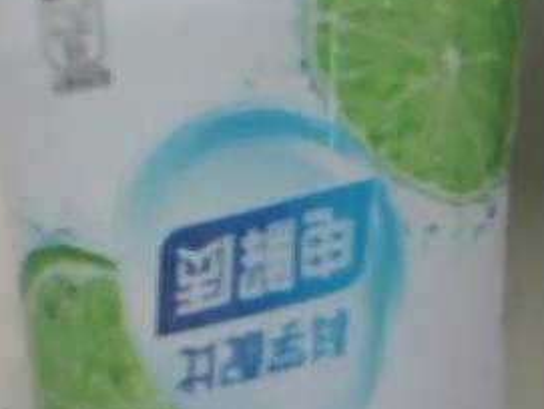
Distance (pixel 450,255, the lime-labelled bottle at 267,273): 2.0 cm
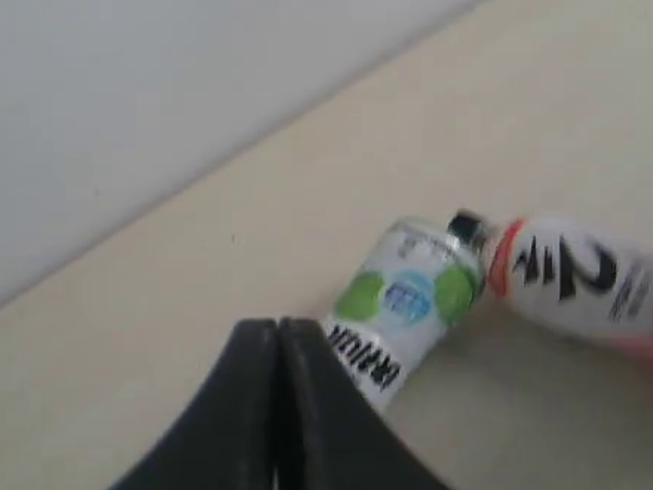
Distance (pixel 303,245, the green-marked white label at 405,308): 13.0 cm
